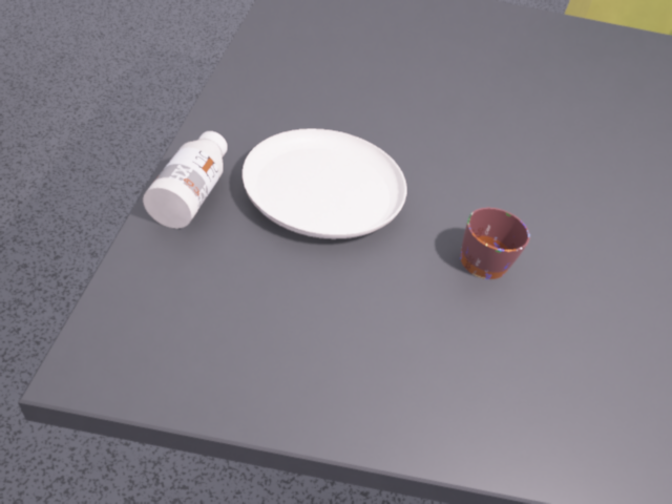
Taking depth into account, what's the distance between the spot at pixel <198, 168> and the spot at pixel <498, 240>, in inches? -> About 12.0 inches.
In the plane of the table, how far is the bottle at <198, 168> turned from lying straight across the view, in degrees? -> About 76°.
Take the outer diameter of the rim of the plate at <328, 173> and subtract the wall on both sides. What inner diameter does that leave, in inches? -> About 6.7 inches.
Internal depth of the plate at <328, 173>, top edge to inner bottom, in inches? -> About 0.6 inches.
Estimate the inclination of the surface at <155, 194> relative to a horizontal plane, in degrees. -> About 90°.
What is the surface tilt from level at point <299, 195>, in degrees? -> About 0°.
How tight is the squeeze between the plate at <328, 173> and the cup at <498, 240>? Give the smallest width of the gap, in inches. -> About 2.7 inches.
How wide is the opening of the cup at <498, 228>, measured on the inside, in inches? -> About 2.2 inches.
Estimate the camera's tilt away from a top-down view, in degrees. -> About 45°.
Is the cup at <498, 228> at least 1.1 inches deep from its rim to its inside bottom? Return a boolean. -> True
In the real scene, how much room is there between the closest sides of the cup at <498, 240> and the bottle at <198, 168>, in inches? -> About 9.8 inches.
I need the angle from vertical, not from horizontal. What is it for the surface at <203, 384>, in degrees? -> About 90°.
